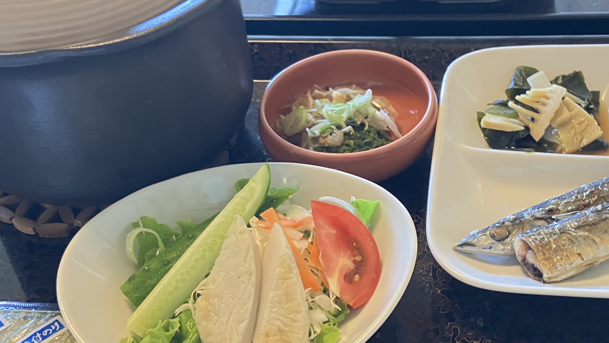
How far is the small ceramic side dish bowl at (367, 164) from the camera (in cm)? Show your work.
Edge pixels: (259, 113), (438, 112)
Real size ≈ 11.7 cm
Size in pixels = √((438 - 259)² + (113 - 112)²) = 179 px
Focal length ≈ 840 px
Distance = focal length · real size / size in pixels = 840 · 11.7 / 179 = 54.9 cm
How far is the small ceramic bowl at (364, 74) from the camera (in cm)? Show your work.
Edge pixels: (259, 114), (437, 114)
Real size ≈ 11.7 cm
Size in pixels = 437 - 259 = 178 px
Distance = focal length · real size / size in pixels = 840 · 11.7 / 178 = 55.2 cm
